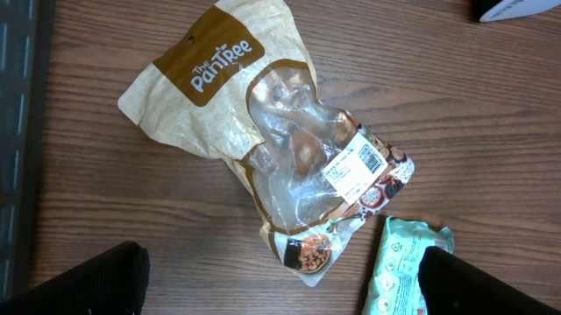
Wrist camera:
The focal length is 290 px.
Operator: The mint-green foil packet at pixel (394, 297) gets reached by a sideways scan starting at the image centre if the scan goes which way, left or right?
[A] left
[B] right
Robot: B
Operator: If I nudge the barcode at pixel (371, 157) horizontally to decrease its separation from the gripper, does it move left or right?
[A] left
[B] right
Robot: A
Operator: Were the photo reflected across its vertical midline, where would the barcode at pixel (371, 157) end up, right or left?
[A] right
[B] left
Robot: B
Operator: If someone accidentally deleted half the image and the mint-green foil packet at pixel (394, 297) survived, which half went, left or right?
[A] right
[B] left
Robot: B
